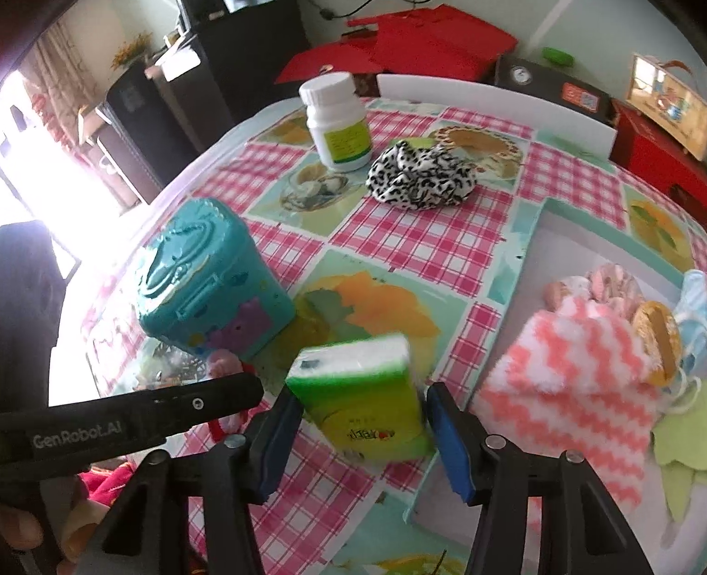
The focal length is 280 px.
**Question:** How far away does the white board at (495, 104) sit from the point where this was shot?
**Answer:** Approx. 32.0 centimeters

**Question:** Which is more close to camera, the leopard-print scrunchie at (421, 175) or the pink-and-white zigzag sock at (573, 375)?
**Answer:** The pink-and-white zigzag sock

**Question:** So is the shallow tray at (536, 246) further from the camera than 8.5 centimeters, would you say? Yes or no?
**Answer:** Yes

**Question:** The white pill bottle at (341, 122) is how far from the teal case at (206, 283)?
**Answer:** Approx. 19.5 centimeters

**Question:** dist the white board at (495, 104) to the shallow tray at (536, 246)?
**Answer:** Approx. 29.6 centimeters

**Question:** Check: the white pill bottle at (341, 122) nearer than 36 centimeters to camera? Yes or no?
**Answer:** Yes

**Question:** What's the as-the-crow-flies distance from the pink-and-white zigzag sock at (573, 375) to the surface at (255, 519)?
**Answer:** Approx. 18.1 centimeters

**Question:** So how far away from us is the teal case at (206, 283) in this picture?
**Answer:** Approx. 12.0 centimeters

